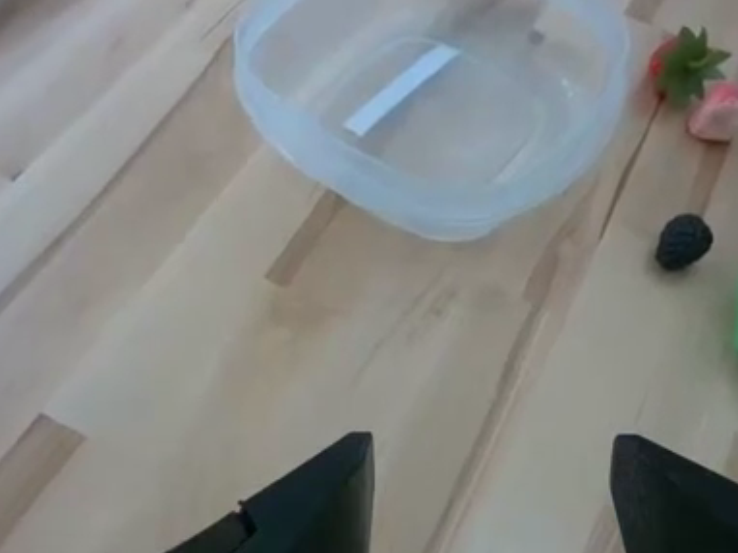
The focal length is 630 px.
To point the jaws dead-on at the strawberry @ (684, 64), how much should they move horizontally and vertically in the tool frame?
123mm to the right, 86mm up
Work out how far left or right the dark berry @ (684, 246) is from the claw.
104mm to the right
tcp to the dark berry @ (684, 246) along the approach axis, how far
193mm
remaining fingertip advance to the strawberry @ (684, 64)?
274mm
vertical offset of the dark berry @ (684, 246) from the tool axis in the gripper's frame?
2mm up
